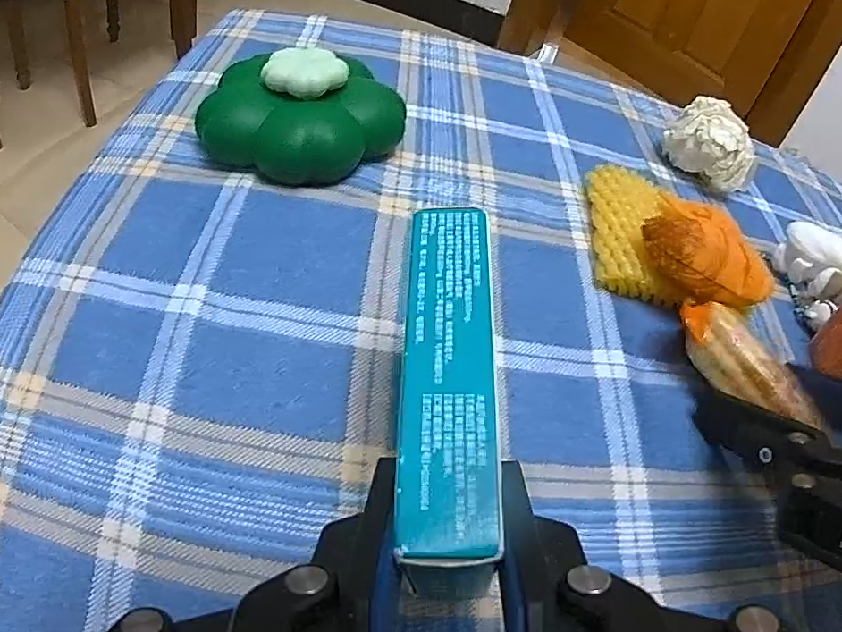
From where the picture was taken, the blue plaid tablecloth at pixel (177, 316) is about 6.6 inches away.
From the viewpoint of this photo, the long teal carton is 4.4 inches away.
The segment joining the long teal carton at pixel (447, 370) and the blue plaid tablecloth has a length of 4.3 inches.
